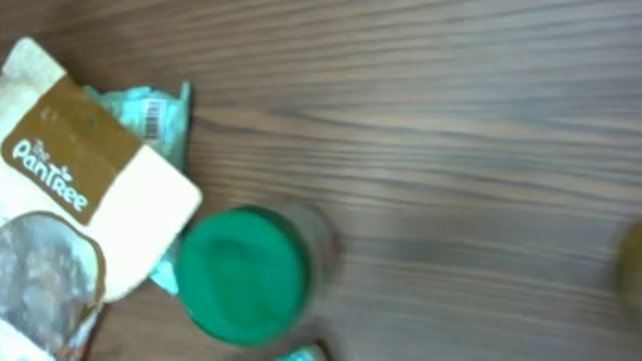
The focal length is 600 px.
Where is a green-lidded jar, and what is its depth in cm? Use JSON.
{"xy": [257, 255], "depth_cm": 28.4}
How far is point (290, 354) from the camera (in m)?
0.367
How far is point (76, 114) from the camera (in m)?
0.337
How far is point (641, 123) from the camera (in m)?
0.306
